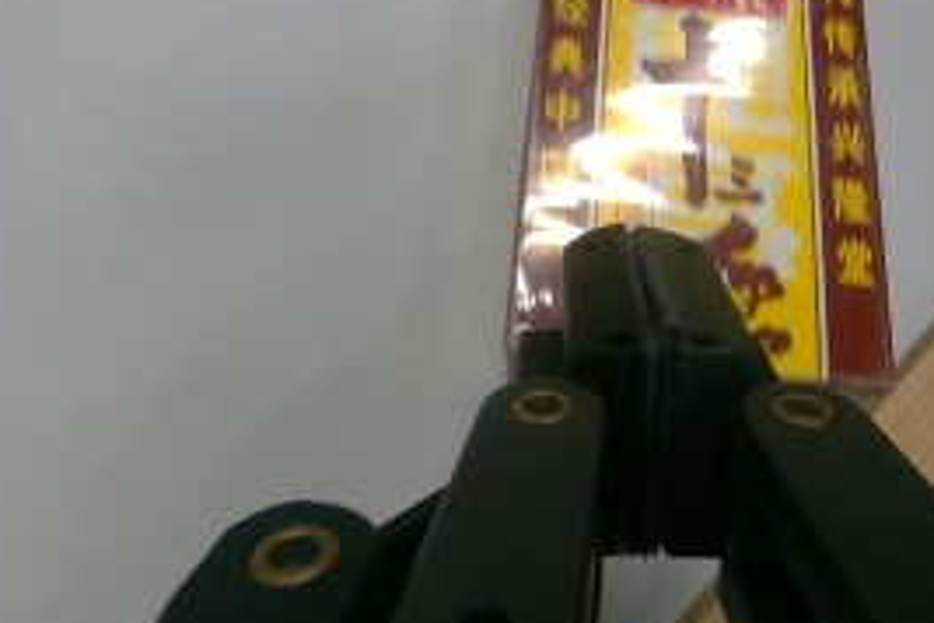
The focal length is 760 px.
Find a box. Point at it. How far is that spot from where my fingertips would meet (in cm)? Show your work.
Where the fingertips would meet: at (644, 325), depth ≈ 11.2 cm
Box: at (704, 138), depth ≈ 12.3 cm
Ahead = object depth − fingertip depth = 12.3 − 11.2 = 1.1 cm
Right of the fingertips ≈ 1.1 cm
Down from the fingertips ≈ -3.0 cm
Straight-line distance = √(ahead² + right² + down²) = √(1.1² + 1.1² + (-3.0)²) = 3.4 cm
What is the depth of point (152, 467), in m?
0.120
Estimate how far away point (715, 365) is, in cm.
7.6
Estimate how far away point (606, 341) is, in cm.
8.1
